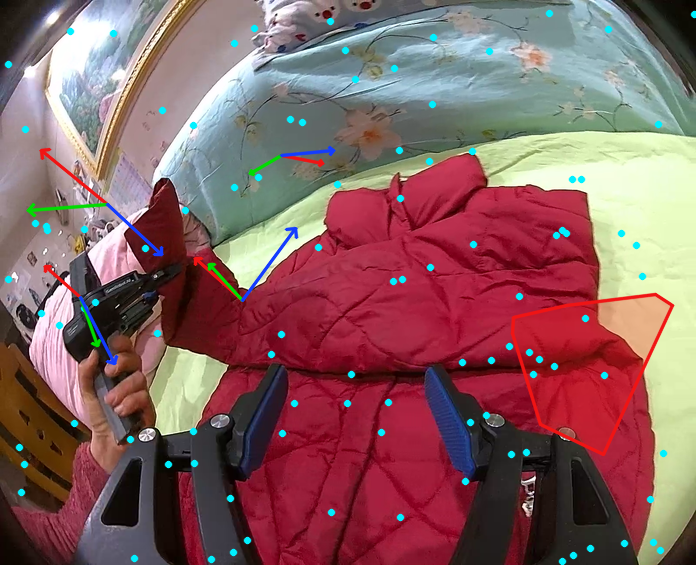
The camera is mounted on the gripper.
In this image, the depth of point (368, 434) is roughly 20.1 cm.
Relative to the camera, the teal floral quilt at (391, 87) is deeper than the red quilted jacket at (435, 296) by 8.4 cm.
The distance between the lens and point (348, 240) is 39.3 cm.
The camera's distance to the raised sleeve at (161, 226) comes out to 24.5 cm.
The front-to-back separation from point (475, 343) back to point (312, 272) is 13.8 cm.
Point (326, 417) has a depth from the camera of 23.6 cm.
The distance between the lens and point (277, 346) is 29.5 cm.
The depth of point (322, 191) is 50.3 cm.
